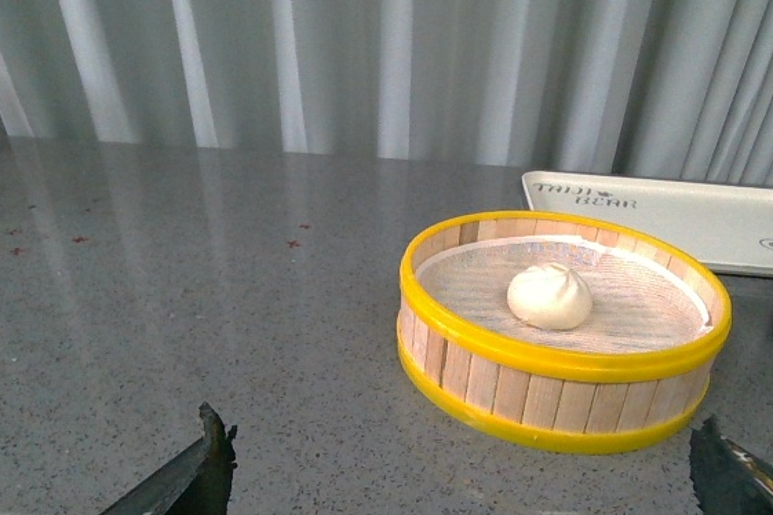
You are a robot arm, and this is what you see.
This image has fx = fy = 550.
Check whether the yellow-rimmed wooden steamer basket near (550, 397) sits less than 300 millimetres away from the jaw tips.
yes
